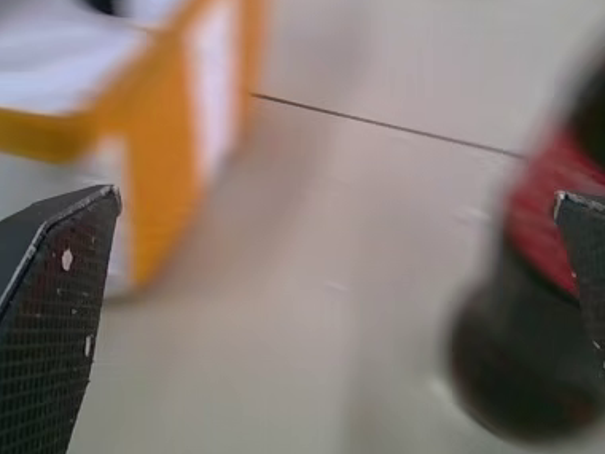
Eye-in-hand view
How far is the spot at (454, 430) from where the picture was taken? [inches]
Somewhere near 8.5 in.
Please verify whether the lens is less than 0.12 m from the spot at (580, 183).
No
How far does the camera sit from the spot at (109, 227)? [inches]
It's about 3.8 in away.
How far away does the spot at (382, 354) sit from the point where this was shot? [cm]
23.2 cm.
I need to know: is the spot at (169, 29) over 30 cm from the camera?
No
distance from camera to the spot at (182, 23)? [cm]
Close to 19.1 cm.
